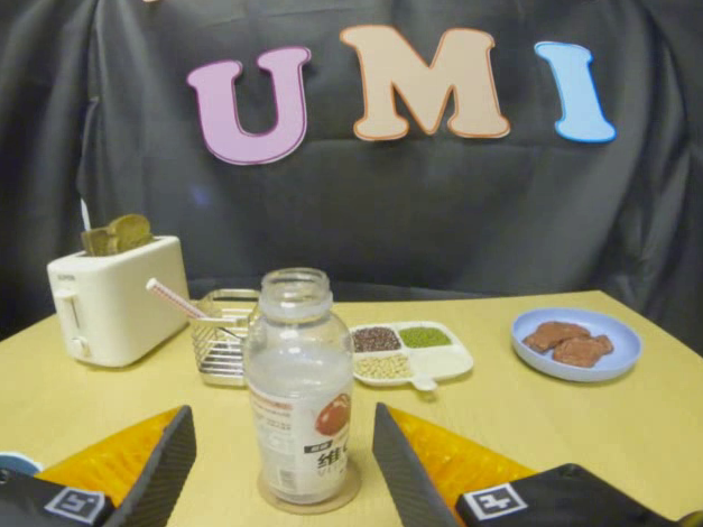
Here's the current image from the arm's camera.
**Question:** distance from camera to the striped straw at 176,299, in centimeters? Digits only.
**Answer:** 31.7

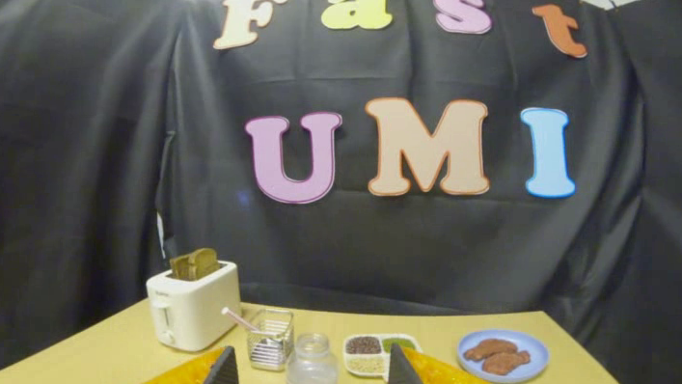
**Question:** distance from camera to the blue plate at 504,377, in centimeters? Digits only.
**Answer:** 36.9

